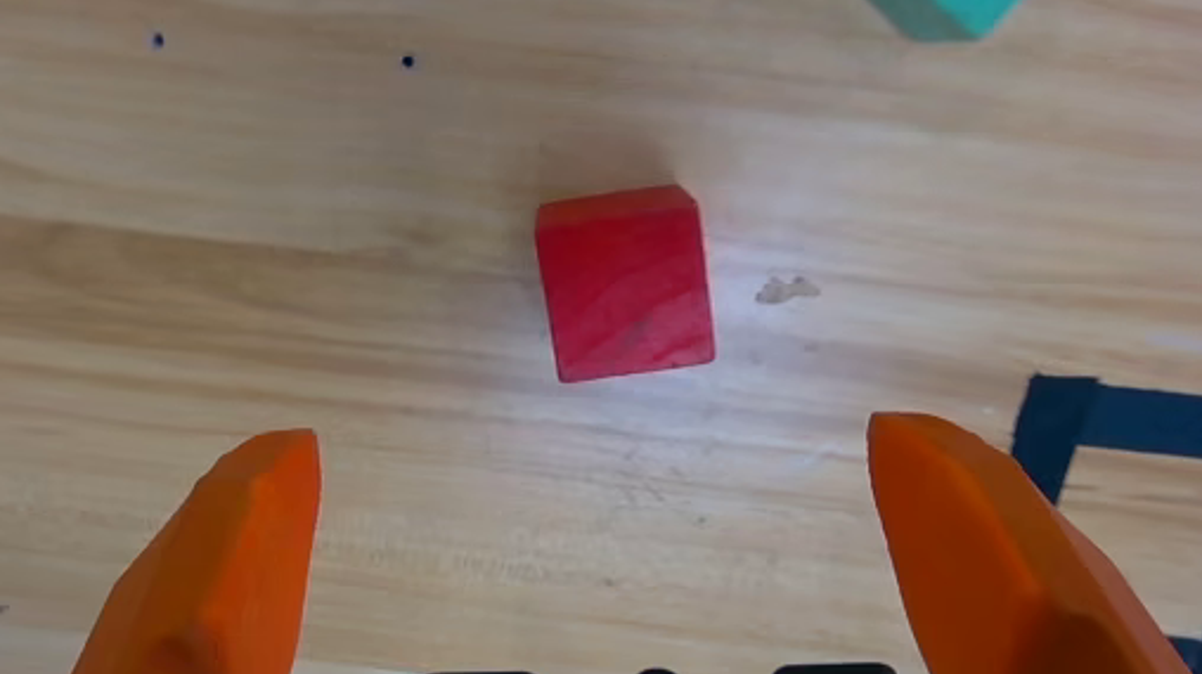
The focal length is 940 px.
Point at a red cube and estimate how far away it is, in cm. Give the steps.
Position in the image: (621, 254)
Edge pixels: (548, 294), (705, 271)
Apparent size = √((705 − 548)² + (294 − 271)²) = 159 px
True size ≈ 3.8 cm
Distance from the camera = focal length × true size ÷ apparent size = 940 × 3.8 ÷ 159 = 22.5 cm
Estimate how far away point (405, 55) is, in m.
0.247
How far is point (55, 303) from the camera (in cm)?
27.4
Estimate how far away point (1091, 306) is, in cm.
26.5
